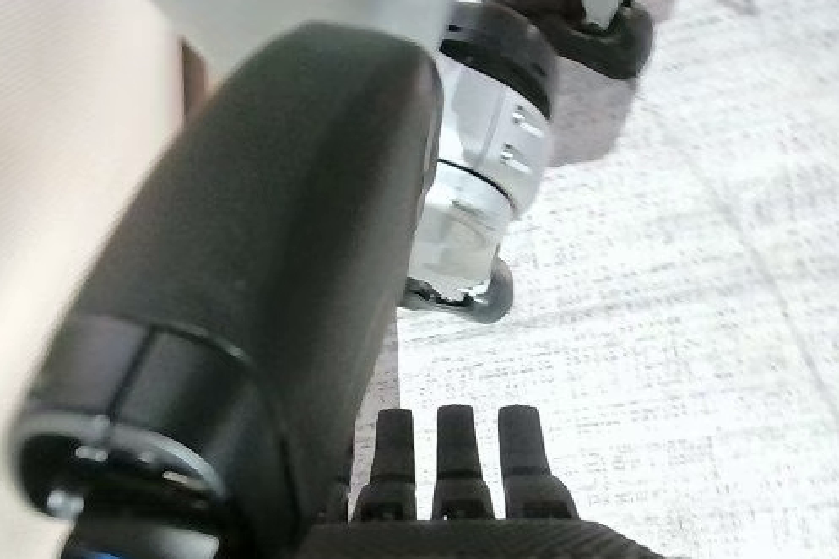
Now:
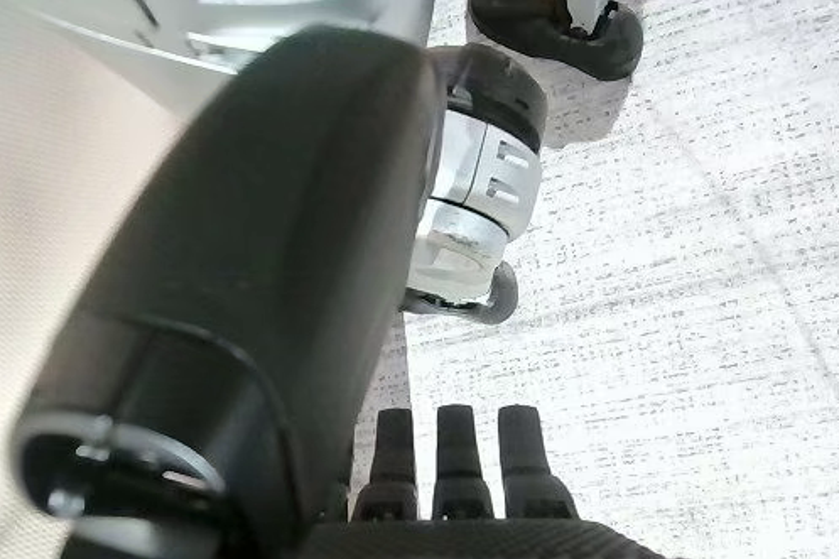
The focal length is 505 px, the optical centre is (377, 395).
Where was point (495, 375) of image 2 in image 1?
[487, 375]
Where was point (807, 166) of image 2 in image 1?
[809, 178]
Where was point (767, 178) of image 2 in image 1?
[769, 188]
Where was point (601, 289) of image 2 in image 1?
[598, 292]
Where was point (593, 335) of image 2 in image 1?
[588, 338]
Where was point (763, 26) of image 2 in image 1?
[773, 37]
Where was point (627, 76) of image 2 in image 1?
[635, 78]
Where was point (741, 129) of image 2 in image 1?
[746, 138]
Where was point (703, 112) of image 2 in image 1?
[709, 119]
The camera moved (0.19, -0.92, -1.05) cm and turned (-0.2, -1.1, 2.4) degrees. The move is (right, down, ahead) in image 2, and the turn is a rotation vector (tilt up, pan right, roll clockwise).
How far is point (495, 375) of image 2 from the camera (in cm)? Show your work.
In image 1: (487, 375)
Lens distortion: small
Corrected for the turn = (487, 375) rotated by (0.2, 1.1, -2.4) degrees = (496, 368)
Parallax in y = 368 - 375 = -7 px, too small to triangulate
Depth by eye ~ 65.8 cm
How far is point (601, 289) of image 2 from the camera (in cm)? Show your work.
In image 1: (598, 292)
Lens distortion: small
Corrected for the turn = (598, 292) rotated by (0.2, 1.1, -2.4) degrees = (605, 280)
Parallax in y = 280 - 289 = -9 px, too small to triangulate
Depth by eye ~ 62.2 cm
